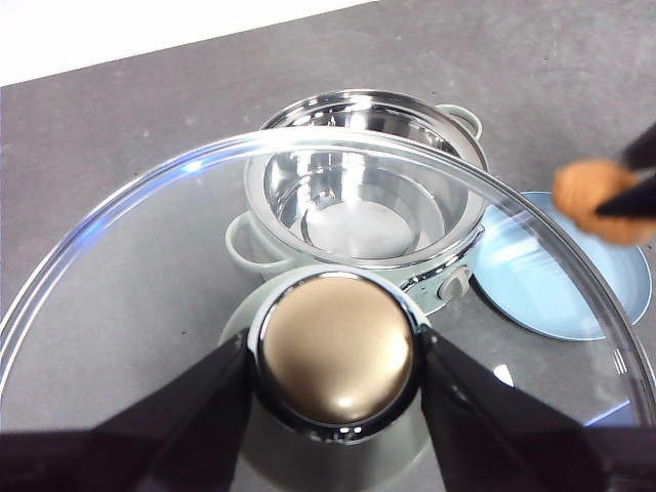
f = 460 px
point (491, 37) camera range: 82 centimetres.
point (333, 439) depth from viewpoint: 10 centimetres.
pixel of the lid: (145, 267)
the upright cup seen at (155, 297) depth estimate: Not found.
